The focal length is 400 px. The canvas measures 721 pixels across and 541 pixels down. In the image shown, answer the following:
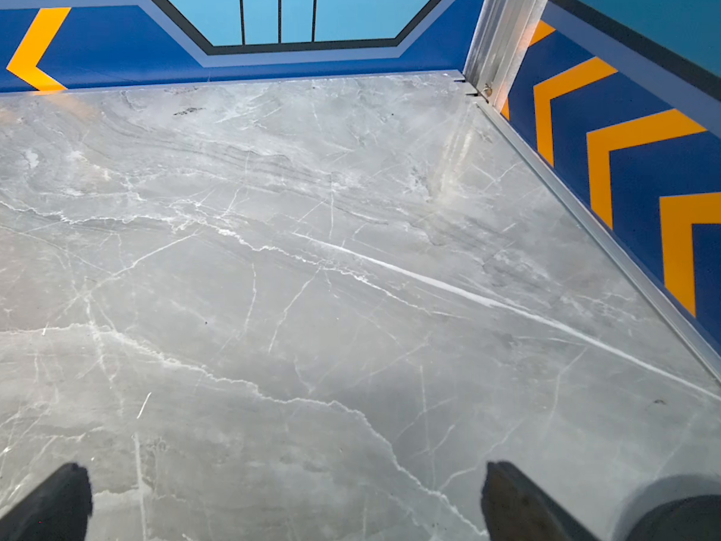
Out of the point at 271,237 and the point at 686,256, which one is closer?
the point at 271,237

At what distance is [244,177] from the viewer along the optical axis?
0.286 meters

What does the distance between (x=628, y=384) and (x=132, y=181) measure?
31.8cm

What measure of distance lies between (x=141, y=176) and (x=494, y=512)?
0.280 metres

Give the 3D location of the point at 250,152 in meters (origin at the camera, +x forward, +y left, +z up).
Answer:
(0.305, 0.089, 0.088)

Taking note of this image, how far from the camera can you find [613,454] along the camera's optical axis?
20.6 centimetres

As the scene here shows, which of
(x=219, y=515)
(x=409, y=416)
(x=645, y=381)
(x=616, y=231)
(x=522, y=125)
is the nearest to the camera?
(x=219, y=515)

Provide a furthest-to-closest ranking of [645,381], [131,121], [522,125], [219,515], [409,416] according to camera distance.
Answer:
[522,125], [131,121], [645,381], [409,416], [219,515]

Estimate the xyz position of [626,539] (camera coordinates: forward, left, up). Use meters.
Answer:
(0.183, -0.100, -0.098)

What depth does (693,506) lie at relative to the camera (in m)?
0.190

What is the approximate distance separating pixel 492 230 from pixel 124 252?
0.242m

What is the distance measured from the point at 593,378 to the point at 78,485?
23.1 cm

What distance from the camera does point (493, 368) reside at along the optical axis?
0.222 meters

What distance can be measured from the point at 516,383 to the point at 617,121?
0.824 feet

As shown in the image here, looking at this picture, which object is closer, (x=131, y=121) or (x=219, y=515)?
(x=219, y=515)

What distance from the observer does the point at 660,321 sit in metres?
0.266

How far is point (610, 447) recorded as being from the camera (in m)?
0.208

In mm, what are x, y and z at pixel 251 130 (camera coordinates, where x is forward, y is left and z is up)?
(325, 94, 111)

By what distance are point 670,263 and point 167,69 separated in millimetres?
463

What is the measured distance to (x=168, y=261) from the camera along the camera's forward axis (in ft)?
0.742

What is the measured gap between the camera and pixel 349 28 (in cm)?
41.4

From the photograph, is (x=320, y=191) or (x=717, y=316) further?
(x=717, y=316)

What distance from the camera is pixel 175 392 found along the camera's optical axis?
7.09 inches
